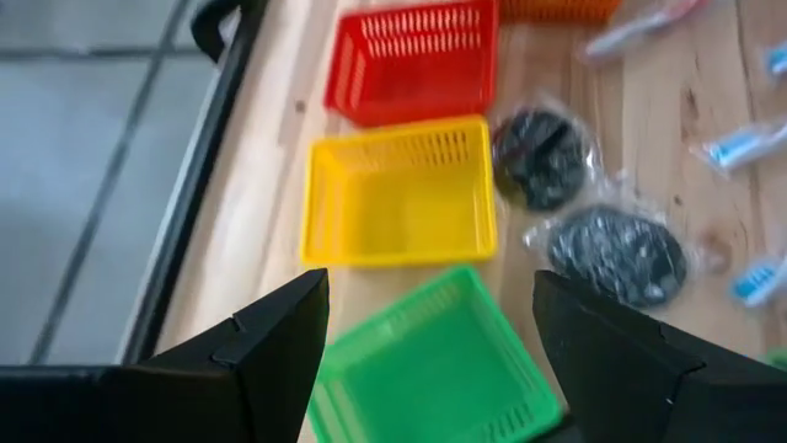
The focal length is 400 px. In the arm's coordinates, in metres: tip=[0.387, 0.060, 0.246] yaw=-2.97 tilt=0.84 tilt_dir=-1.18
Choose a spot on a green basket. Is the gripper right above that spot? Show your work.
Green basket: pixel (429, 357)
Where the gripper would land: (480, 377)
Error right in the image ≈ -0.038 m
Error up in the image ≈ 0.017 m
Image right, in the arm's axes = (cos(yaw), sin(yaw)) = (cos(-2.97), sin(-2.97)) = (-0.985, -0.171)
Image up, in the arm's axes = (-sin(yaw), cos(yaw)) = (0.171, -0.985)
Move = error right · image right + error up · image up = -0.038 · (-0.985, -0.171) + 0.017 · (0.171, -0.985) = (0.040, -0.010) m
Goal = tip + move = (0.387, 0.060) + (0.040, -0.010) = (0.427, 0.050) m
Length of the move = √(0.040² + (-0.010)²) = 0.041 m
Lined up (within 0.02 m)? 0.041 ≥ 0.02, so no
